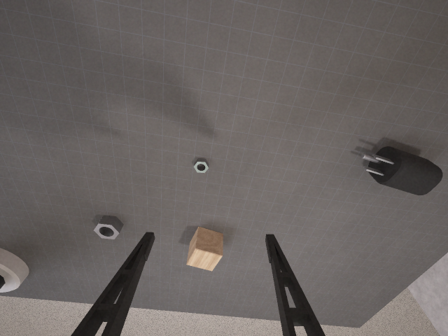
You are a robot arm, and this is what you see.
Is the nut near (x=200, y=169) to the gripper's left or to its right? left
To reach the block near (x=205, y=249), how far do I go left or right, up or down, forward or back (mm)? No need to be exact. left 14 millimetres, down 102 millimetres, forward 72 millimetres
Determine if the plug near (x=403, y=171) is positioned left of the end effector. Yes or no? no
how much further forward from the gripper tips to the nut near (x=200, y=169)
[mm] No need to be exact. 95 millimetres
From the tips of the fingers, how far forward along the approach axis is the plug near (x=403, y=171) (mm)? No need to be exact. 66 millimetres
